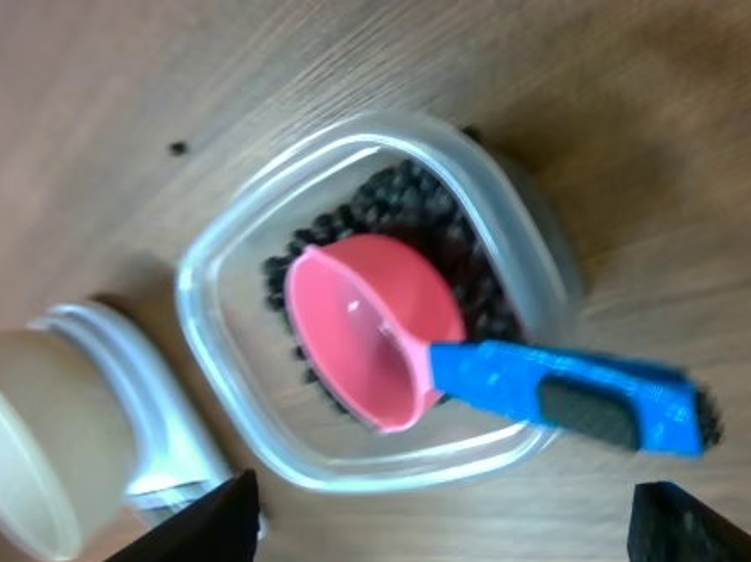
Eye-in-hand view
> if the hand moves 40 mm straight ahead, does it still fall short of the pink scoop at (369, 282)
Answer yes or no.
Yes.
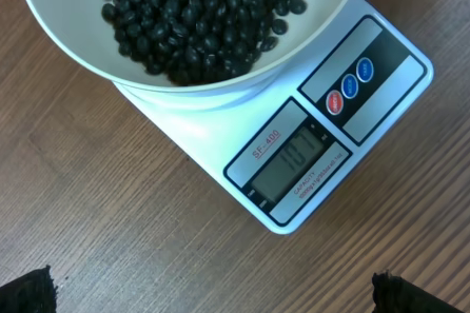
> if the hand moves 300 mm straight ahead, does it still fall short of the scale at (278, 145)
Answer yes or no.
No.
